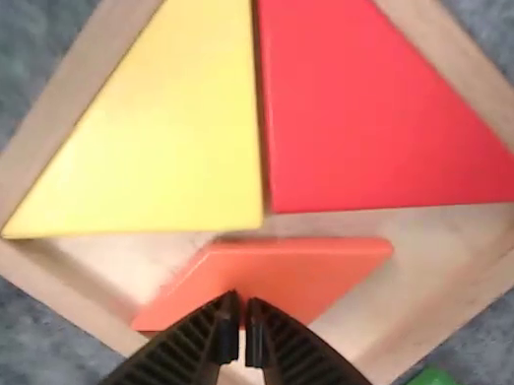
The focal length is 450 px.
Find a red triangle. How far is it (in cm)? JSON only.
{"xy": [369, 132], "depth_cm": 10.7}
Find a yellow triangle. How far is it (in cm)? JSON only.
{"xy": [160, 157], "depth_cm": 11.1}
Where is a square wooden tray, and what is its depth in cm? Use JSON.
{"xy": [461, 255], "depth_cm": 12.6}
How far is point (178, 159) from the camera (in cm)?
11.1
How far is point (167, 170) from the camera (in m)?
0.112
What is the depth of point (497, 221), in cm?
12.2
